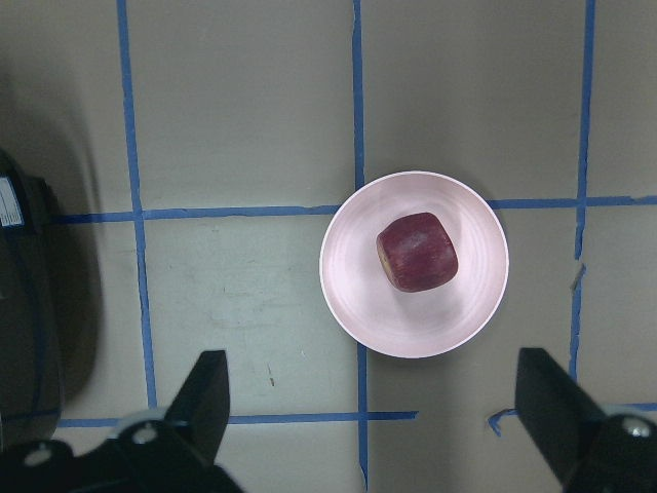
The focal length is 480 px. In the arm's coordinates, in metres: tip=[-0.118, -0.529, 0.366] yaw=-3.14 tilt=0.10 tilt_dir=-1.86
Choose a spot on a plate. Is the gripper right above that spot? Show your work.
Plate: at (411, 323)
Going straight down, the gripper lands at: (345, 245)
Offset right in the picture ≈ 0.070 m
Offset up in the picture ≈ -0.086 m
Picture right, in the arm's axes = (cos(yaw), sin(yaw)) = (cos(-3.14), sin(-3.14)) = (-1.000, -0.002)
Picture up, in the arm's axes = (-sin(yaw), cos(yaw)) = (0.002, -1.000)
Move = offset right × picture right + offset up × picture up = 0.070 × (-1.000, -0.002) + (-0.086) × (0.002, -1.000) = (-0.070, 0.086) m
Goal = tip + move = (-0.118, -0.529) + (-0.070, 0.086) = (-0.188, -0.443) m
Length of the move = √((-0.070)² + 0.086²) = 0.111 m
Lined up (within 0.02 m)? 0.111 ≥ 0.02, so no
